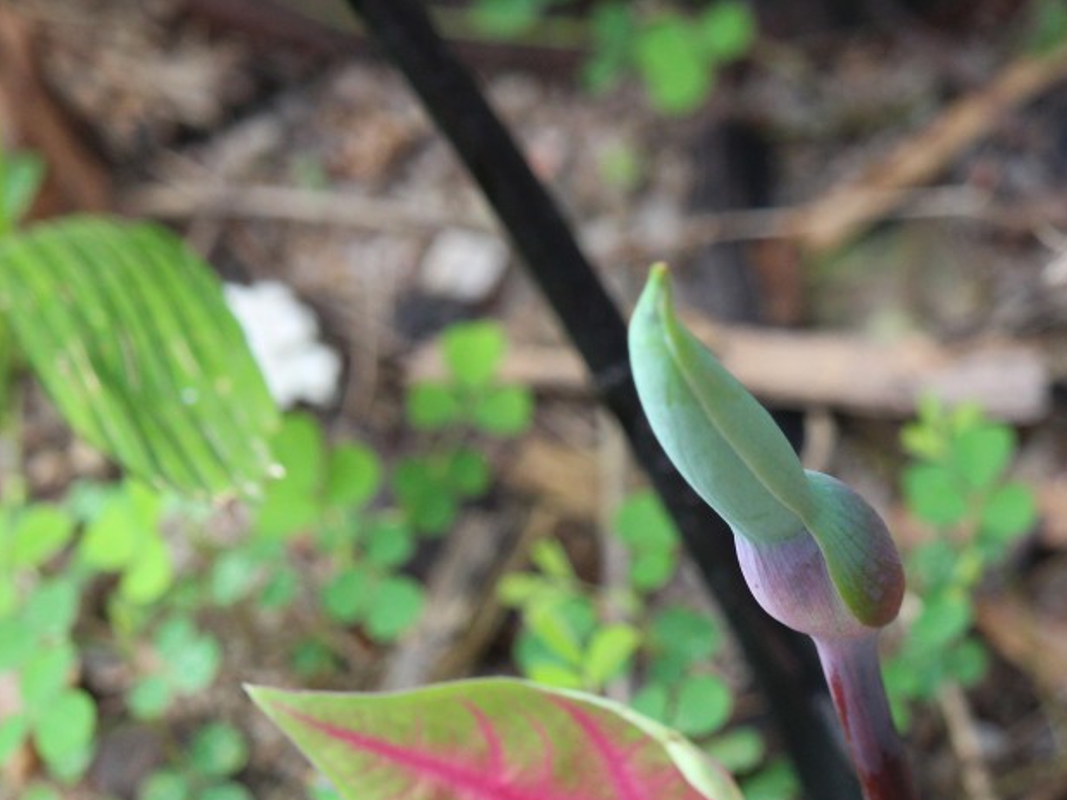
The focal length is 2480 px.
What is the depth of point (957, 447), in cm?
59.4
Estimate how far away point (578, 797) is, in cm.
42.6
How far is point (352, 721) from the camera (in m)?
0.40
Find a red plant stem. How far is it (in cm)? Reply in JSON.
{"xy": [885, 769], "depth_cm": 44.0}
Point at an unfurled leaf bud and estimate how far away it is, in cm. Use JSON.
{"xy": [762, 485], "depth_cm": 37.4}
